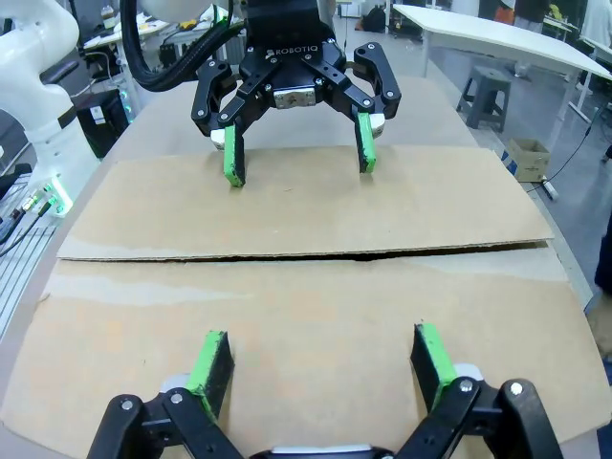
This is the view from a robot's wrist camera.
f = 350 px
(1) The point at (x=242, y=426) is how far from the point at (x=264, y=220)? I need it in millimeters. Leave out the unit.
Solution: 115
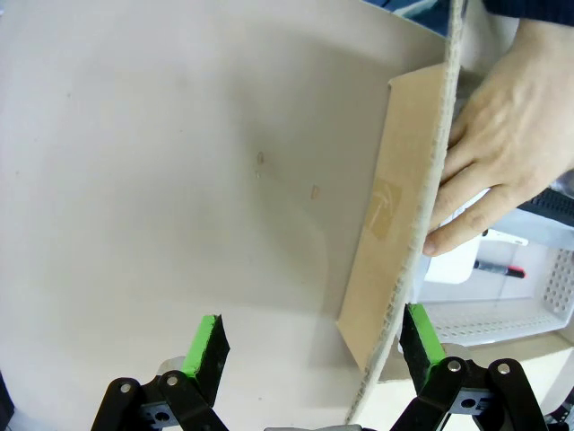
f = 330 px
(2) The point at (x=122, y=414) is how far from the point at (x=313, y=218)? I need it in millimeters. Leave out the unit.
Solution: 242
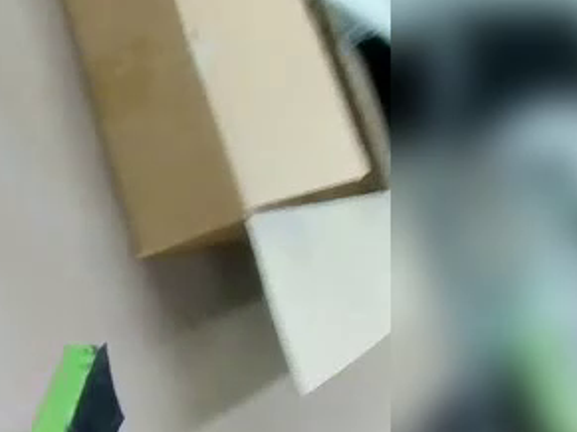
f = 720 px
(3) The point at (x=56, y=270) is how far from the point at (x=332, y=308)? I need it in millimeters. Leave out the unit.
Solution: 212
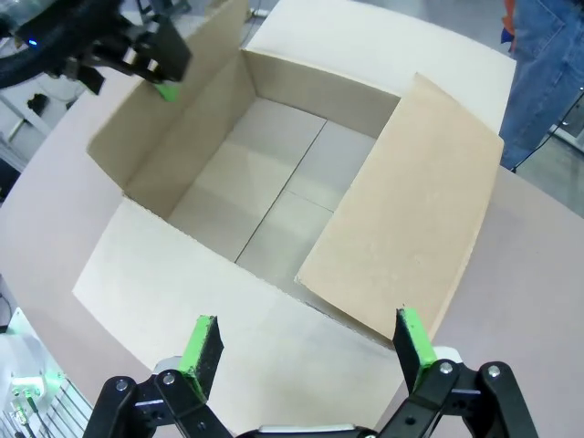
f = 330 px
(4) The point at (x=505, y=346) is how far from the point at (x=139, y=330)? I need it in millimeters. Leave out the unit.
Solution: 403
